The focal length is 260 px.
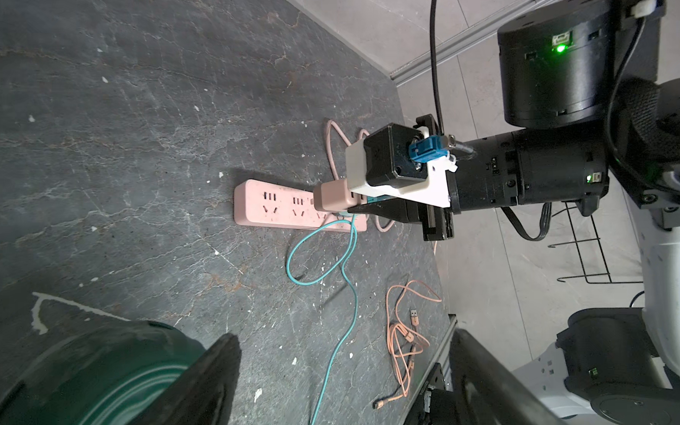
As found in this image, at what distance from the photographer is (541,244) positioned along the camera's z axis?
0.661m

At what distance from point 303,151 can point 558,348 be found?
1.380ft

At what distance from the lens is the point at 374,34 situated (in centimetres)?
61.4

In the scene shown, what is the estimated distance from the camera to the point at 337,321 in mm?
381

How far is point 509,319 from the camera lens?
0.720 m

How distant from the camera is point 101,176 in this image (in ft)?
0.661

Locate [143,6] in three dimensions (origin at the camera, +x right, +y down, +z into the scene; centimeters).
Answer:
(-19.1, -18.9, 24.7)

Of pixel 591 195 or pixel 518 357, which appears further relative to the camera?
pixel 518 357

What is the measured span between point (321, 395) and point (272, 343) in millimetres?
97

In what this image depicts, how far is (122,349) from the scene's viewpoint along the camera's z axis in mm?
116

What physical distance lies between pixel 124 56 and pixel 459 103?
0.770 meters

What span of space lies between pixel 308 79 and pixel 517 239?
2.162 ft

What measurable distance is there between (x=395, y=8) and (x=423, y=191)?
22.03 inches

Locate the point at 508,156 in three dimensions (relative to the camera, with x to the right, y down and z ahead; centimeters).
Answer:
(12.7, -4.0, 19.0)

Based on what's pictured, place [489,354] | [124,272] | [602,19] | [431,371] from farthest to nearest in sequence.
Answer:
[431,371] > [124,272] > [602,19] > [489,354]

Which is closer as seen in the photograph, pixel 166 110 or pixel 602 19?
pixel 602 19

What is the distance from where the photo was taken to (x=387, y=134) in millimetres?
152

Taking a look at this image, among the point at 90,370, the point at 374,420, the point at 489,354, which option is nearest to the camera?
the point at 489,354

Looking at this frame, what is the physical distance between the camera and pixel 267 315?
0.960ft

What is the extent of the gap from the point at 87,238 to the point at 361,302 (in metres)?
0.353

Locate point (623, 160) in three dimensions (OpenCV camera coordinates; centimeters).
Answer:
(17.9, -3.1, 15.8)

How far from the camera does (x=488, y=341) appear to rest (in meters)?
0.757

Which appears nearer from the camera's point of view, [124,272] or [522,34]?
[522,34]
